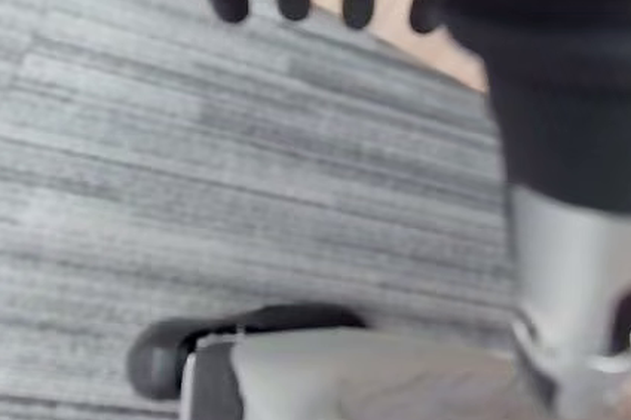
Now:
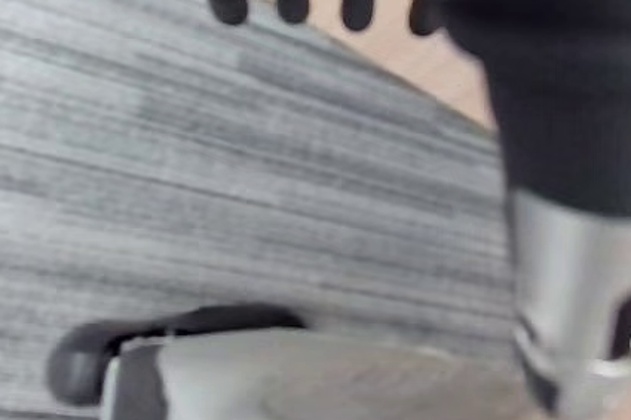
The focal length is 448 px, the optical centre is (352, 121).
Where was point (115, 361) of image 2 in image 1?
[191, 357]
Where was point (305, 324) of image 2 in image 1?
[366, 323]
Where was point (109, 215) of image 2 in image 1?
[176, 218]
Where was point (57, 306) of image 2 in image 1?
[133, 304]
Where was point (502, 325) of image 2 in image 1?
hidden
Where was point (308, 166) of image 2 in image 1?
[360, 167]
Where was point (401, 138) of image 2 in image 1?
[451, 136]
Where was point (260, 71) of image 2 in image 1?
[310, 75]
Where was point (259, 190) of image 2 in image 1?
[314, 191]
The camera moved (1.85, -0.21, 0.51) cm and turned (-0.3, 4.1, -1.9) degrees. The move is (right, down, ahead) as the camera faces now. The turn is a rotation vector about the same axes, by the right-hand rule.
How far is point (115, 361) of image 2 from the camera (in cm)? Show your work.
Match in image 1: (191, 357)
Lens distortion: small
Without the rotation = (191, 357) rotated by (0.3, -4.1, 1.9) degrees = (146, 355)
Shift in x = 146 − 115 = 31 px
Pixels from centre = 146 − 352 = -206 px
Depth = (focal length × move right − pixels from centre × move ahead) / shift = (448 × 1.85 − (-206) × 0.51) / 31 = (828.8 − (-105.06)) / 31 = 933.86 / 31 = 30.1 cm
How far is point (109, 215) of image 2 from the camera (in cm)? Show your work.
Match in image 1: (176, 218)
Lens distortion: small
Without the rotation = (176, 218) rotated by (0.3, -4.1, 1.9) degrees = (135, 212)
Shift in x = 135 − 109 = 26 px
Pixels from centre = 135 − 352 = -217 px
Depth = (focal length × move right − pixels from centre × move ahead) / shift = (448 × 1.85 − (-217) × 0.51) / 26 = (828.8 − (-110.67)) / 26 = 939.47 / 26 = 36.1 cm
